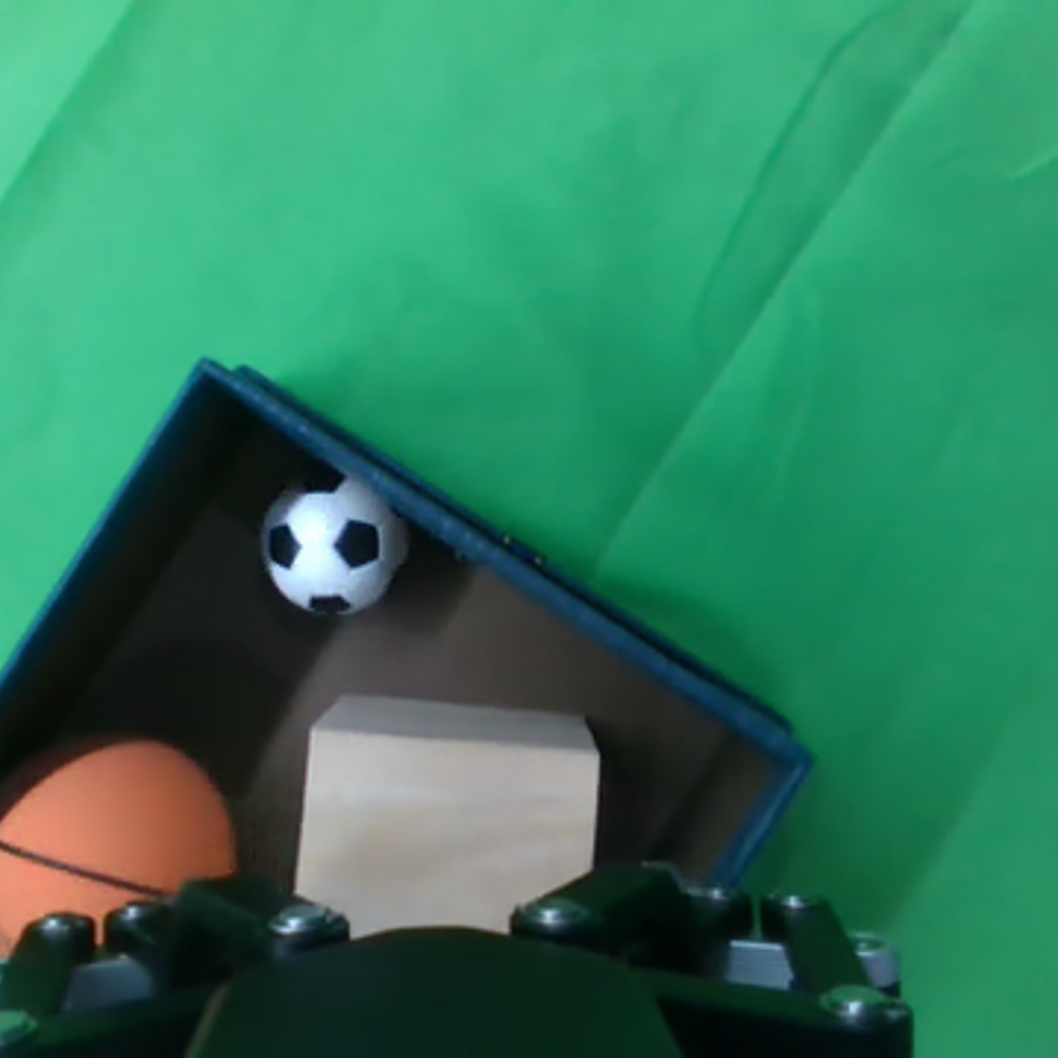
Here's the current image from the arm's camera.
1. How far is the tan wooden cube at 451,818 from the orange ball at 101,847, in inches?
2.9 inches
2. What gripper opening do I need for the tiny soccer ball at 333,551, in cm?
3.3 centimeters
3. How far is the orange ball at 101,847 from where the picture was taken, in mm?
280 millimeters
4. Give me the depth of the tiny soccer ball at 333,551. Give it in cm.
30.0 centimeters
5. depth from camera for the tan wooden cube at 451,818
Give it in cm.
26.9 centimeters
